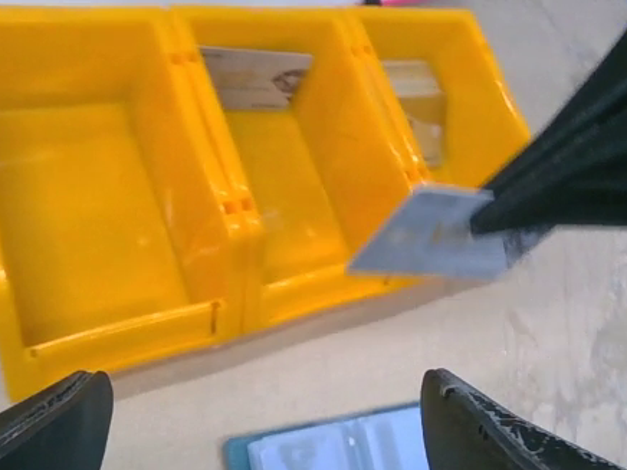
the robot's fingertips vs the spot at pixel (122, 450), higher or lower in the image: Higher.
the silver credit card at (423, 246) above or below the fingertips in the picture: Above.
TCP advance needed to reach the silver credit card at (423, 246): 8.9 centimetres.
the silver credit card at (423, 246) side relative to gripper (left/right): Right.
